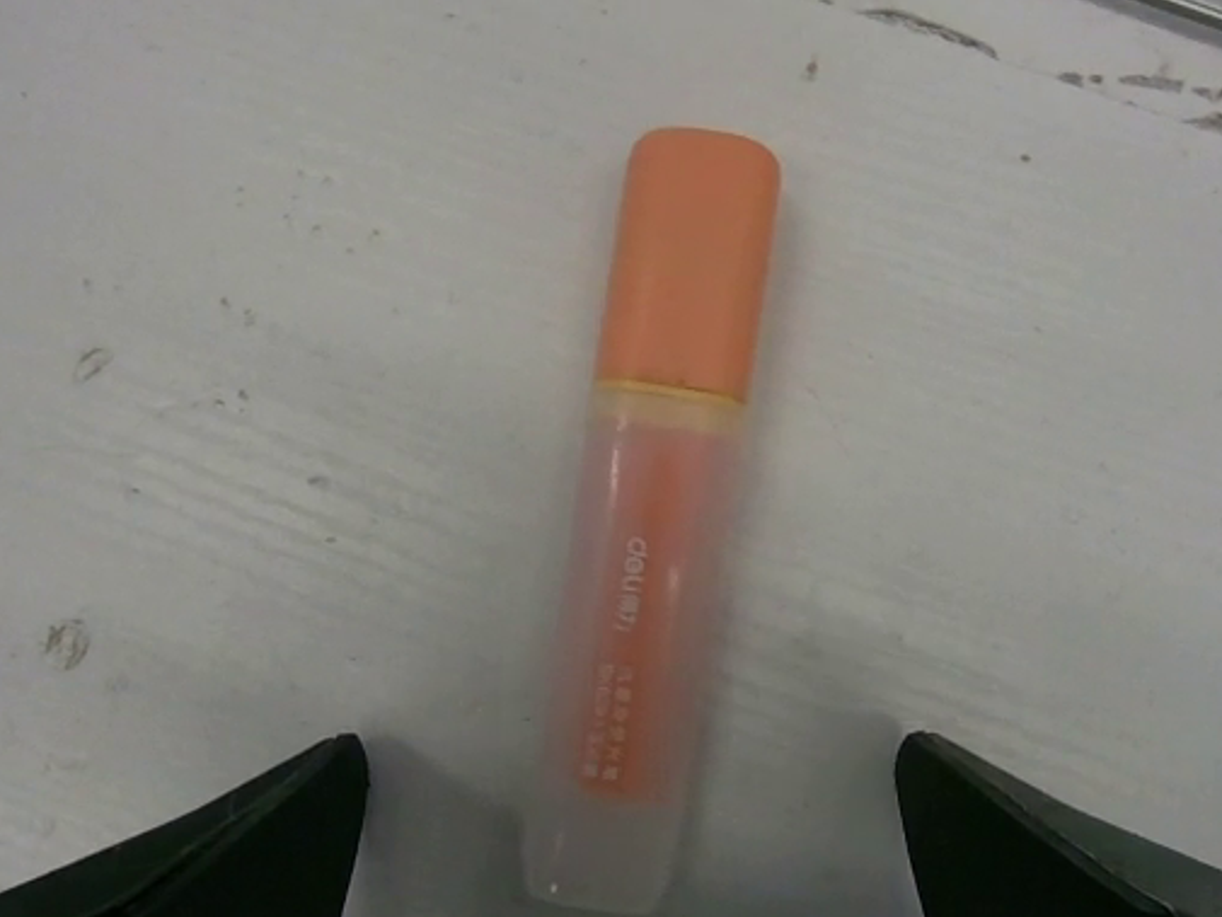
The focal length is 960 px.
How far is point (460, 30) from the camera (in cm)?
15.8
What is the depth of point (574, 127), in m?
0.157
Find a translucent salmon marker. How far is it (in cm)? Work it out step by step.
Pixel: (700, 197)
Opposite edges: (594, 909), (713, 131)
Apparent span = √((713 − 594)² + (909 − 131)²) = 787 px
Actual span ≈ 11.7 cm
Distance from the camera = focal length × actual span / apparent span = 960 × 11.7 / 787 = 14.3 cm
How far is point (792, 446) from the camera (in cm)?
15.5
